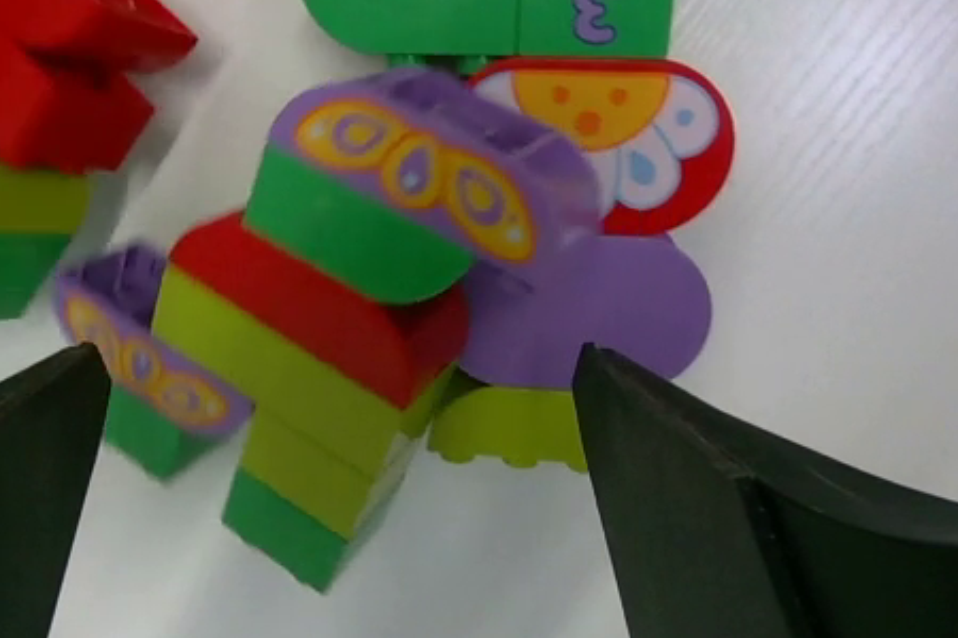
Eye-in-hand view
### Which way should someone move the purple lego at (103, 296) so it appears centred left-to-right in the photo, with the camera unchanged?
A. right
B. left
A. right

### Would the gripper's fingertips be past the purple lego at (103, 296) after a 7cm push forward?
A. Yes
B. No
A. Yes

